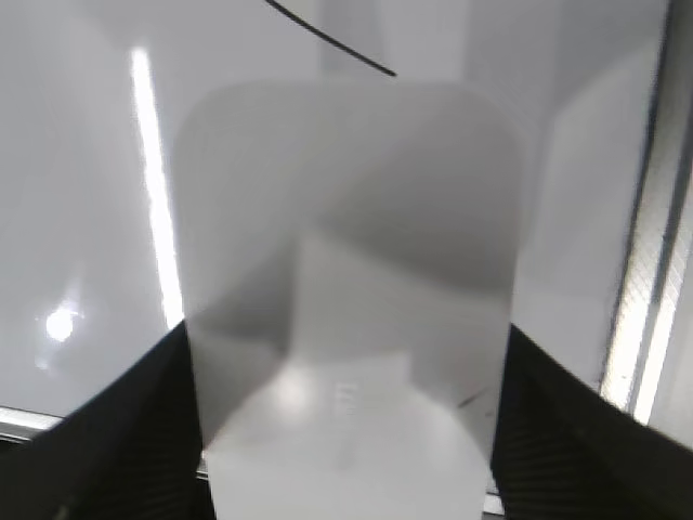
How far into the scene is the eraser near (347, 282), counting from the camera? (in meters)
0.09 meters.
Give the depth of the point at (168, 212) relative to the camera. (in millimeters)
218 millimeters.
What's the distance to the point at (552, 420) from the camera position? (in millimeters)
83 millimeters.
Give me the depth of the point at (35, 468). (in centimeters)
7 centimeters.
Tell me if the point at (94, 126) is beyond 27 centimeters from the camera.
No.
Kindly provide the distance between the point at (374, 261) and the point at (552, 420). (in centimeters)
4 centimeters.
